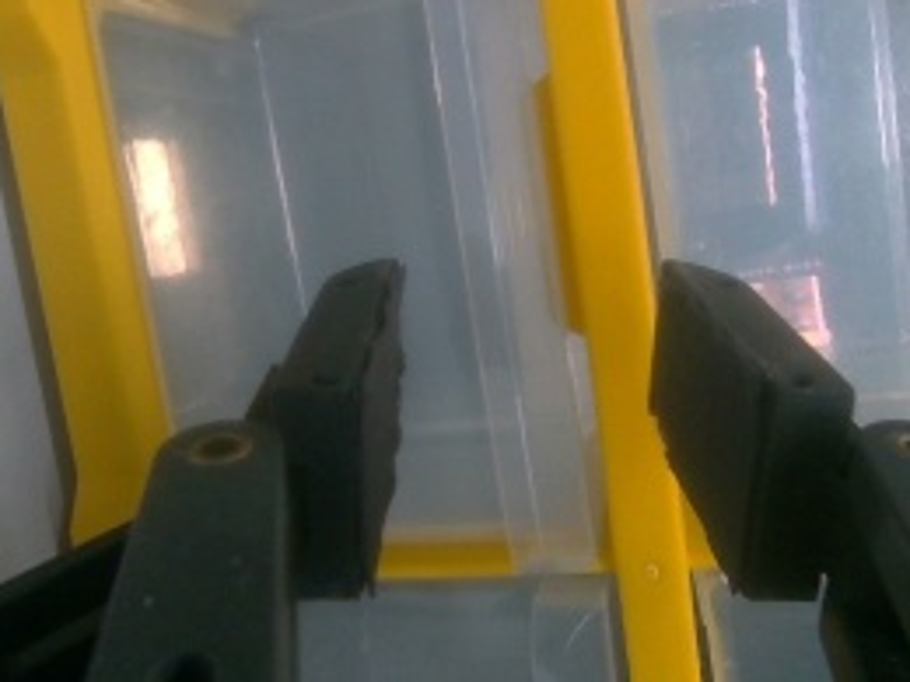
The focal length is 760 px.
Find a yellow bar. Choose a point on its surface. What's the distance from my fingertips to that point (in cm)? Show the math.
Where the fingertips would meet: at (520, 310), depth ≈ 11.2 cm
Yellow bar: at (596, 246), depth ≈ 11.9 cm
Ahead = object depth - fingertip depth = 11.9 - 11.2 = 0.7 cm
Right of the fingertips ≈ 1.2 cm
Down from the fingertips ≈ -1.0 cm
Straight-line distance = sqrt(ahead^2 + right^2 + down^2) = sqrt(0.7^2 + 1.2^2 + (-1.0)^2) = 1.7 cm
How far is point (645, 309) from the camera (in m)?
0.12
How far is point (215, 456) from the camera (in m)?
0.07
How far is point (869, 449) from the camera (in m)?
0.07
